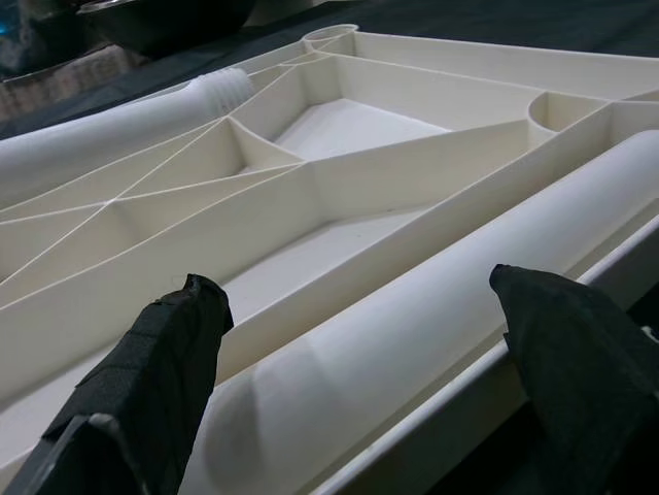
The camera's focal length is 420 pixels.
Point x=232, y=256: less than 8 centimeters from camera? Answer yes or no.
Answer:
No.
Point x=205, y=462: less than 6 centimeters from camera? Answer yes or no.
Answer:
No.
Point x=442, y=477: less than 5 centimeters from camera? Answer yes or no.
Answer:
No.
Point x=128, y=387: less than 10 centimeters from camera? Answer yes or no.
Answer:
Yes.
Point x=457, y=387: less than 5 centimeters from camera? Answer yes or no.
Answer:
No.
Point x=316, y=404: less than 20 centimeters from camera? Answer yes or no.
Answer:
Yes.
